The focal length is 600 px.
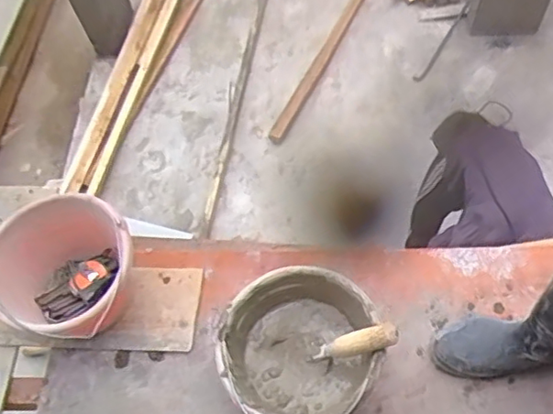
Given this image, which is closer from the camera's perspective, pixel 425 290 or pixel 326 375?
pixel 326 375

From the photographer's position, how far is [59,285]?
1.174m

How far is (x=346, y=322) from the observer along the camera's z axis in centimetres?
99.2

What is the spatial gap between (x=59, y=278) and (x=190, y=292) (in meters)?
0.252

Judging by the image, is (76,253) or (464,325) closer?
(464,325)

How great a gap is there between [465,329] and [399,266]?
0.582 ft

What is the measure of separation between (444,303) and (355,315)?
20.8 cm

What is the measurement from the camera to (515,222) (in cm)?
211.1

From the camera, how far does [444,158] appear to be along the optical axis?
249.9cm

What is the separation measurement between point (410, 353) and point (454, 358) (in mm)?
79

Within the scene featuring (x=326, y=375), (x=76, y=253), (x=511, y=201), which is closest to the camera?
(x=326, y=375)

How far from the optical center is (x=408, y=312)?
1078 mm

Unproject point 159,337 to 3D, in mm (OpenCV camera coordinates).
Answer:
(-210, 234, 1091)

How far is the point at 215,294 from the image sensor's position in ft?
3.745

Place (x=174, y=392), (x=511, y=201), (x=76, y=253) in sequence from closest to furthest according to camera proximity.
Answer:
(x=174, y=392)
(x=76, y=253)
(x=511, y=201)

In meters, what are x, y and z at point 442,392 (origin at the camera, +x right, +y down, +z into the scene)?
(0.280, 0.313, 1.003)

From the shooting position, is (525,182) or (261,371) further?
(525,182)

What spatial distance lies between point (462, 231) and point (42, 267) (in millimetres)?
1581

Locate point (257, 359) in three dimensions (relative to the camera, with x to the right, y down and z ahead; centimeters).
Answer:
(-3.1, 24.9, 98.7)

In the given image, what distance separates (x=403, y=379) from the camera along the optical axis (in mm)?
1020

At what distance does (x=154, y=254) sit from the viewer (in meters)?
1.198

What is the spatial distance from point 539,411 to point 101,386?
0.747 metres

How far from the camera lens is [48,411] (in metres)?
1.065
